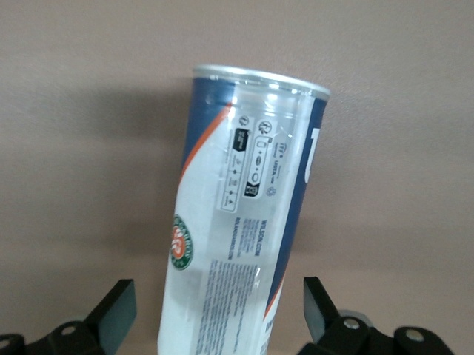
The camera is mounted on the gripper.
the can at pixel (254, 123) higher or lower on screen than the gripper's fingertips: higher
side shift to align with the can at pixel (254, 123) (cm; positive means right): +2
